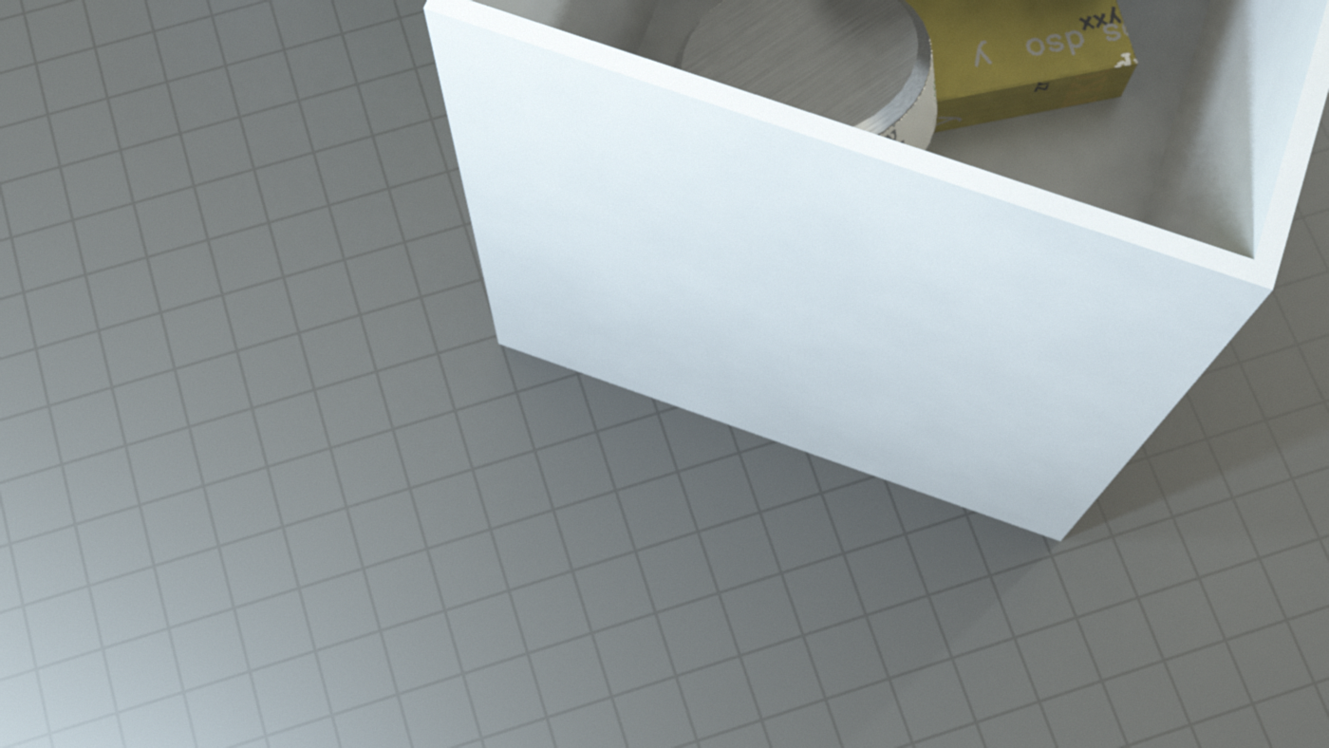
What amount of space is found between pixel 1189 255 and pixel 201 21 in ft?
1.324

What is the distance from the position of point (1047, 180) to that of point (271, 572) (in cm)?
29.9

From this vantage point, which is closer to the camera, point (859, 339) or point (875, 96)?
point (859, 339)

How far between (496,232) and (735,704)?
0.566 ft

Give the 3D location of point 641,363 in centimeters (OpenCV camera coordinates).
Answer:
(-0.8, -0.4, 59.5)

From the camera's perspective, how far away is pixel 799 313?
1.669 feet

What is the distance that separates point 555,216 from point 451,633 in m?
0.160

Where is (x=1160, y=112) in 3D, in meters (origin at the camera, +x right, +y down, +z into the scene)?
(0.177, -0.094, 0.657)

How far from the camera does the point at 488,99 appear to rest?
17.88 inches

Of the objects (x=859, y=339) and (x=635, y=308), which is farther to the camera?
(x=635, y=308)

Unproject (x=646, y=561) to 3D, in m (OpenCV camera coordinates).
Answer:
(-0.006, 0.062, 0.604)

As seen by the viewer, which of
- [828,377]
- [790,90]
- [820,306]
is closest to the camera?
[820,306]

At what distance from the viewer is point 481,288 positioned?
2.087 feet

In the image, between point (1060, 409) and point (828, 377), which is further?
point (828, 377)

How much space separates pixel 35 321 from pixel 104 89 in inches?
3.56

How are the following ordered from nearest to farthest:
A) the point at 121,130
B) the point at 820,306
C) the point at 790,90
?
the point at 820,306, the point at 790,90, the point at 121,130

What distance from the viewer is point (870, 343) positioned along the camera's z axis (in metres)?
0.510

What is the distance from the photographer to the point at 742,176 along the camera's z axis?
1.452ft

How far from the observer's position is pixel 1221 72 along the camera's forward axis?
57.0 cm

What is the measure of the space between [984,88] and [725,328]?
0.508 feet

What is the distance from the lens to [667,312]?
54.5 cm

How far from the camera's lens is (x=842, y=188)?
430 millimetres

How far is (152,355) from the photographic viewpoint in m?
0.627
